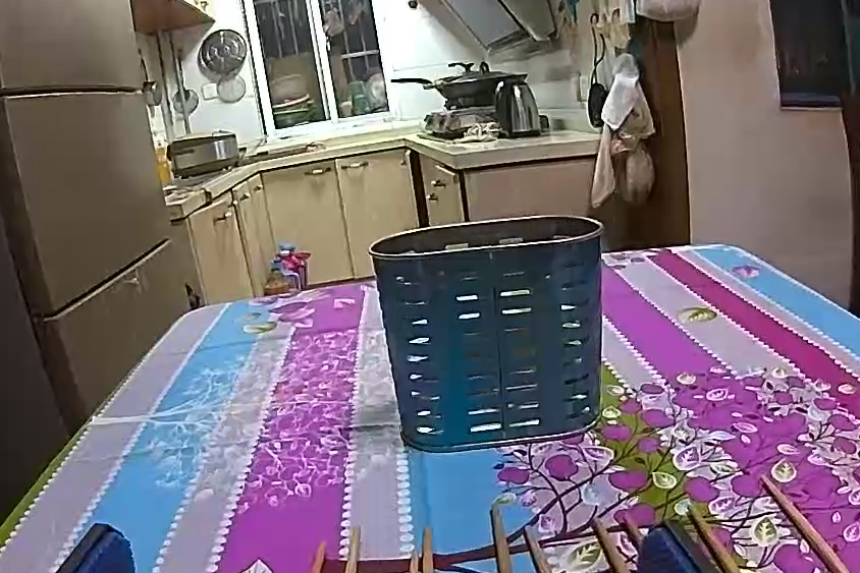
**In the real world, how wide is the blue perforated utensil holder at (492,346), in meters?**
Around 0.145m across.

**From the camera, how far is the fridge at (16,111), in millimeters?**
782mm from the camera.

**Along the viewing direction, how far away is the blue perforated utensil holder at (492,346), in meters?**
Its depth is about 0.403m.

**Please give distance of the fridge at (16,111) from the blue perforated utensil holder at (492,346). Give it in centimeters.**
About 80.7cm apart.

